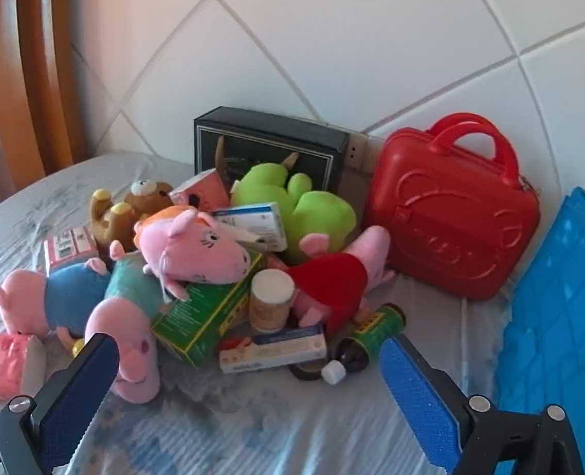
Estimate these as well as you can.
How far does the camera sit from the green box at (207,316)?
~327 millimeters
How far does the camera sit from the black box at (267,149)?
~530 millimeters
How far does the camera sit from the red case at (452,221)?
~451 millimeters
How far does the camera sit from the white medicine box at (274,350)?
~372 millimeters
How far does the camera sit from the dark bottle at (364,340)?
~384 millimeters
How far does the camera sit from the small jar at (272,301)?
~354 millimeters
